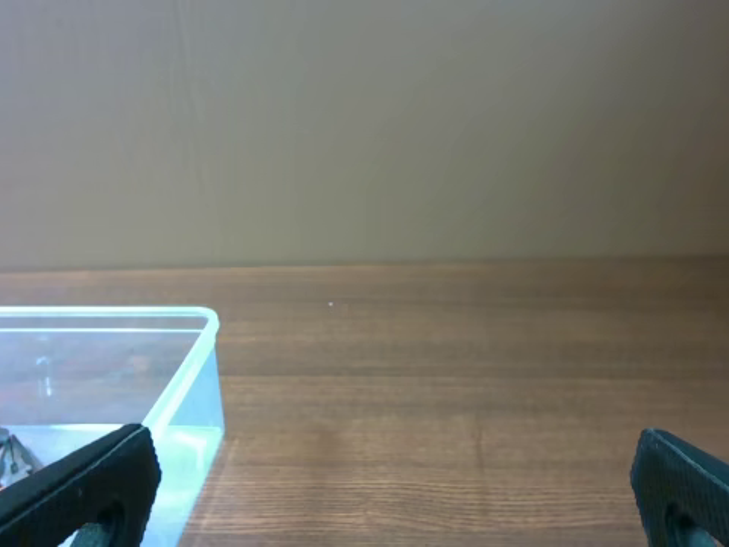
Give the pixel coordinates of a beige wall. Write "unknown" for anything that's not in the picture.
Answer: (401, 123)
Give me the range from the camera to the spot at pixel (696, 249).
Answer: About 61.1 cm
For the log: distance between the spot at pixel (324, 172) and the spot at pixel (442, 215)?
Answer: About 15.3 cm
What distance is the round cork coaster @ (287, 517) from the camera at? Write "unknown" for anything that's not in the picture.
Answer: unknown
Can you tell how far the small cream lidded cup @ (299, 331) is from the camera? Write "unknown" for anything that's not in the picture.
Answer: unknown
